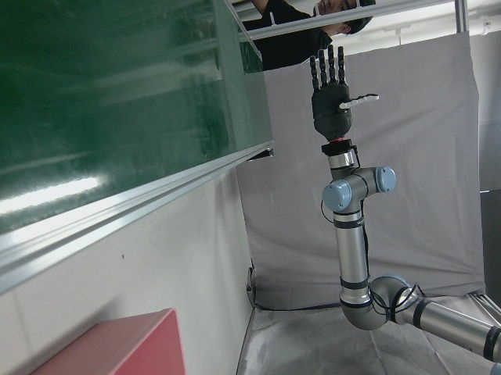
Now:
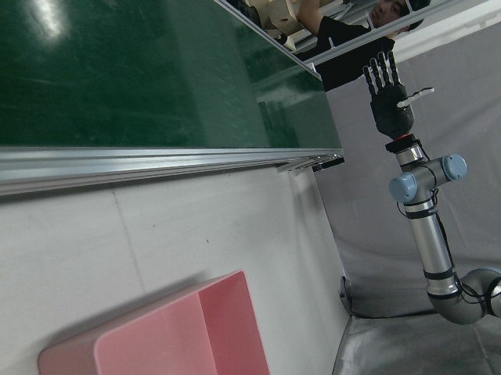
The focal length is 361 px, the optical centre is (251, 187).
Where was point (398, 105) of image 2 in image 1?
[341, 106]
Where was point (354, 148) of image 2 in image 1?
[280, 137]
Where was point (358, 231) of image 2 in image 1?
[271, 223]
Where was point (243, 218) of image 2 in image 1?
[165, 218]
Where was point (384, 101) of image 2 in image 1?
[326, 98]
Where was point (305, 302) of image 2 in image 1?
[218, 306]
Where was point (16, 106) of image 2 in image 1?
out of view
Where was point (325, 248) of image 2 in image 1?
[238, 240]
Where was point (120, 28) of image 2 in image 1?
out of view
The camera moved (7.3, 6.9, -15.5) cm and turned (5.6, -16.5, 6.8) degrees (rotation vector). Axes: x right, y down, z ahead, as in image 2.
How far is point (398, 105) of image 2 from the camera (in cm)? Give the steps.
Same point in image 1: (341, 106)
Lens distortion: small
With the camera's turn undone = (341, 106) rotated by (-5.6, 16.5, -6.8) degrees = (450, 118)
Parallax in x = 450 − 398 = 52 px
Pixels from centre = 450 − 251 = 199 px
Depth = (focal length × move right − pixels from centre × move ahead) ÷ parallax = (361 × 7.3 − 199 × (-15.5)) ÷ 52 = (2635.3 − (-3084.5)) ÷ 52 = 5719.8 ÷ 52 = 110.0 cm
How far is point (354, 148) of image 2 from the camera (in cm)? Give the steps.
Same point in image 1: (280, 137)
Lens distortion: small
With the camera's turn undone = (280, 137) rotated by (-5.6, 16.5, -6.8) degrees = (385, 161)
Parallax in x = 385 − 354 = 31 px
Pixels from centre = 385 − 251 = 134 px
Depth = (focal length × move right − pixels from centre × move ahead) ÷ parallax = (361 × 7.3 − 134 × (-15.5)) ÷ 31 = (2635.3 − (-2077)) ÷ 31 = 4712.3 ÷ 31 = 152.0 cm
